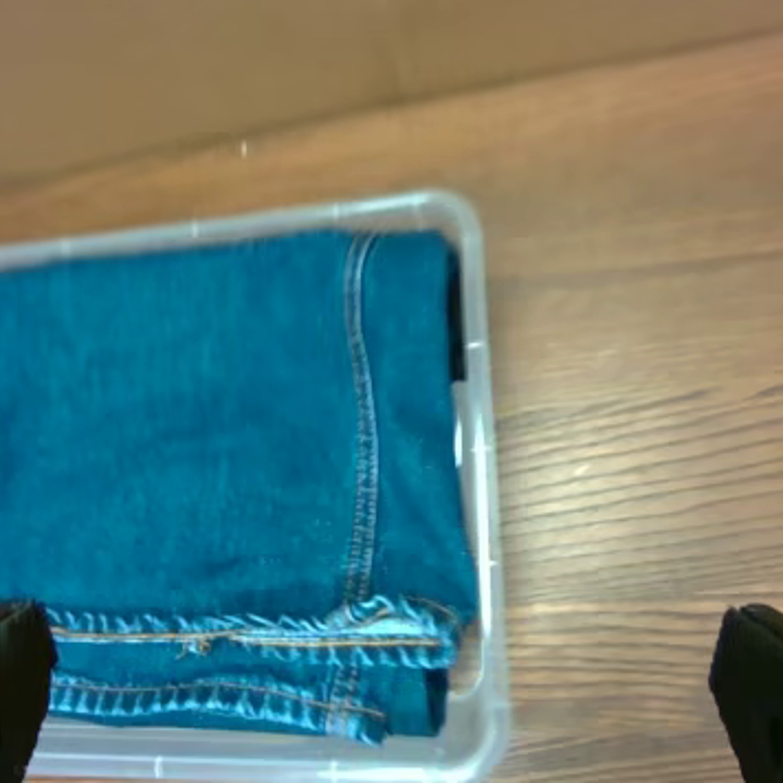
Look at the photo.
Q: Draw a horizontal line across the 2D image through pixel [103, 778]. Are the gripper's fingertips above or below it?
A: above
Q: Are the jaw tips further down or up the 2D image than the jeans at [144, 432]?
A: down
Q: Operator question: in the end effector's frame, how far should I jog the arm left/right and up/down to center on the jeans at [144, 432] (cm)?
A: left by 12.5cm, then down by 10.6cm
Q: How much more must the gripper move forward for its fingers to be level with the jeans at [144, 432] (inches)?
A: 10.0in
